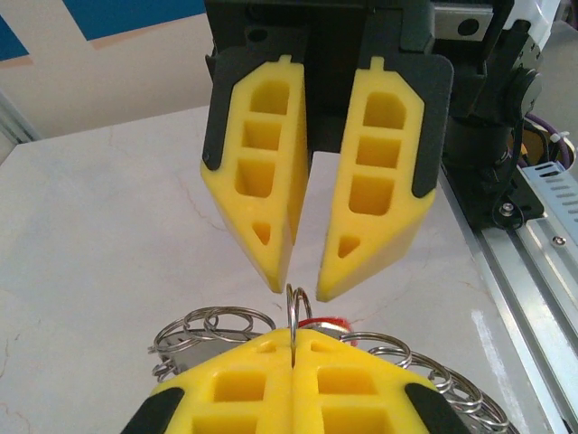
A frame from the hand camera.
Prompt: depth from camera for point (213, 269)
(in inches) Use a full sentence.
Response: From where the picture was taken, point (213, 269) is about 15.2 inches away.

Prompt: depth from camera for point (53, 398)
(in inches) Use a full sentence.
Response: From where the picture was taken, point (53, 398) is about 12.8 inches away.

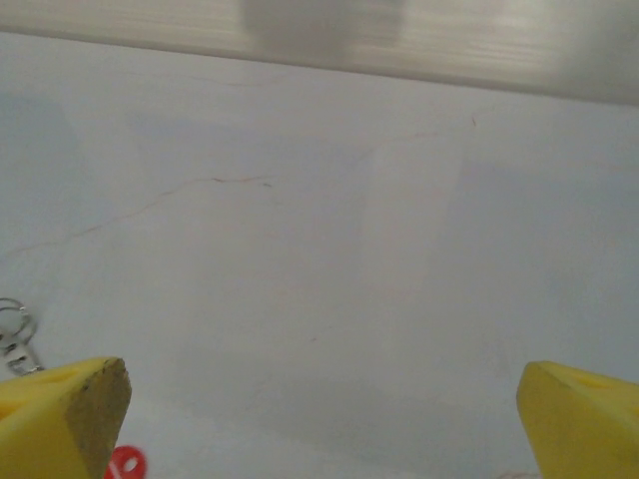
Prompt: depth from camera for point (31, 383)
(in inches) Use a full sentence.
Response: From where the picture was taken, point (31, 383) is about 3.0 inches away.

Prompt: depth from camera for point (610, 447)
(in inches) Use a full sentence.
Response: From where the picture was taken, point (610, 447) is about 2.6 inches away.

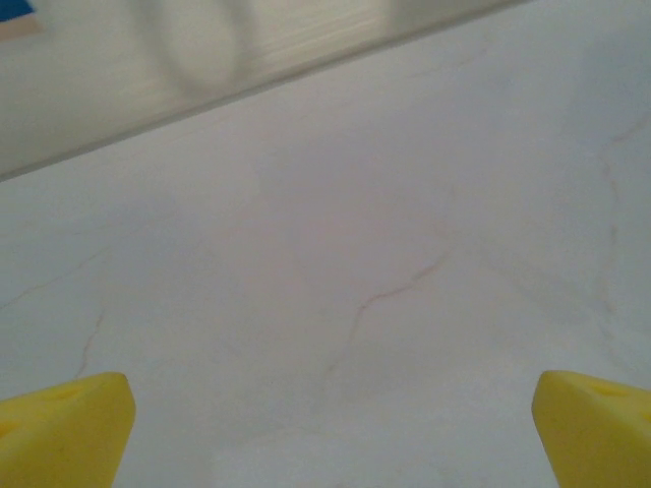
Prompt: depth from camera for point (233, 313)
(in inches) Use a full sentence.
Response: From where the picture was taken, point (233, 313) is about 11.8 inches away.

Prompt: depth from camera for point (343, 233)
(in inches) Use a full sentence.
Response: From where the picture was taken, point (343, 233) is about 12.8 inches away.

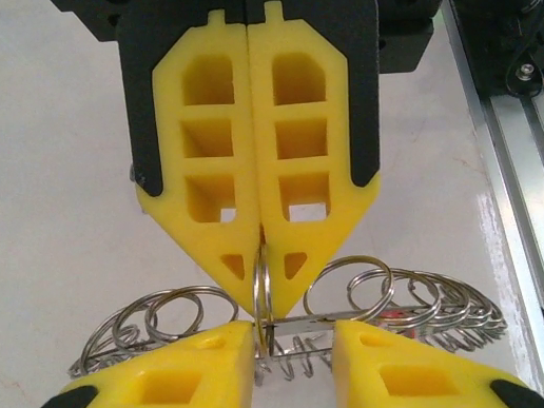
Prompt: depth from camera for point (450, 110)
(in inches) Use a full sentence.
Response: From where the picture was taken, point (450, 110) is about 12.8 inches away.

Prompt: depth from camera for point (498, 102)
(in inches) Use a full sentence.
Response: From where the picture was taken, point (498, 102) is about 12.5 inches away.

